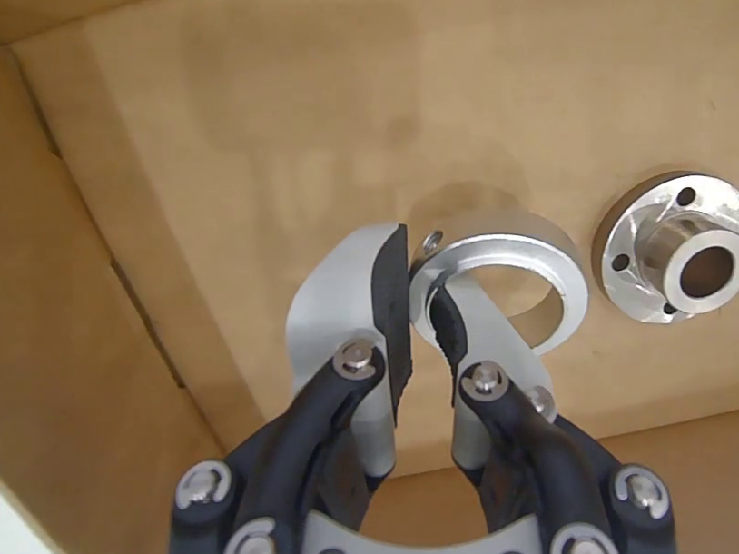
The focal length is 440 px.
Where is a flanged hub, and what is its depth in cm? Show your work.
Location: (636, 255)
Opposite edges: (658, 178), (691, 317)
Span in pixels = sqrt((691 - 658)**2 + (317 - 178)**2) = 143 px
Physical span ~ 4.7 cm
Distance = focal length * physical span / span in pixels = 440 * 4.7 / 143 = 14.5 cm
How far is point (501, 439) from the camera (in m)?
0.081
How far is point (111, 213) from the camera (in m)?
0.140
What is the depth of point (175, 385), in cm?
16.4
